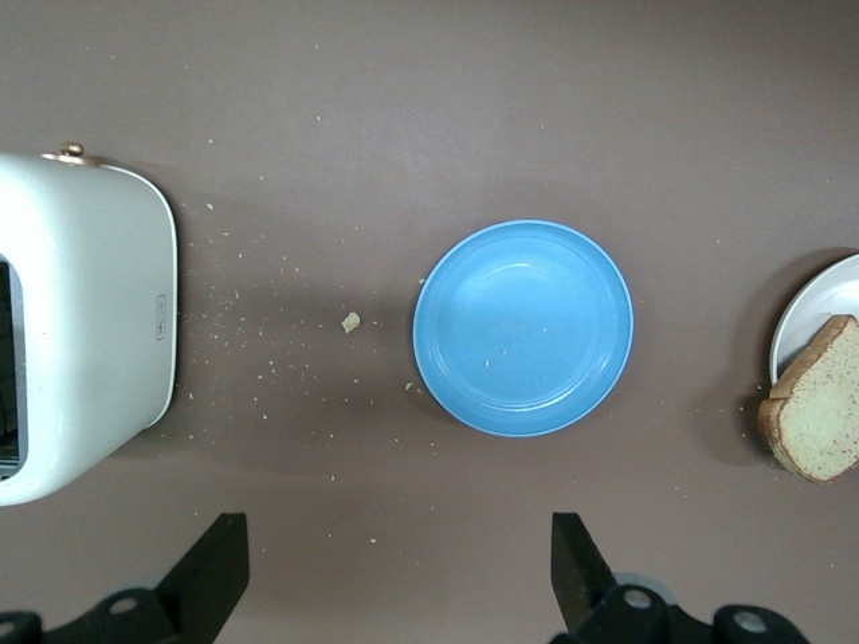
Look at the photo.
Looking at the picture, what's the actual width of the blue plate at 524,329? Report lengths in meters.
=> approximately 0.20 m
